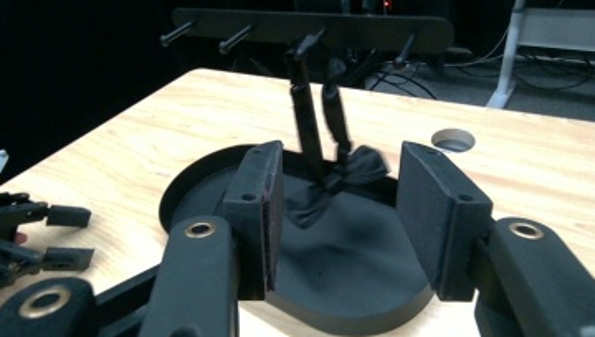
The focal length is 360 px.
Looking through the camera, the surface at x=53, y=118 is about 108.5 centimeters away.
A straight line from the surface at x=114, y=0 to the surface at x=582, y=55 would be 201.7 centimeters long.
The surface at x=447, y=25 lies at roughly 22.1 centimeters from the camera.
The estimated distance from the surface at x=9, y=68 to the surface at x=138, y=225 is 87.2 centimeters.
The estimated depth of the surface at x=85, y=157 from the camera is 55.2 centimeters.
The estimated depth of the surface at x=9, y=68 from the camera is 96.9 centimeters.
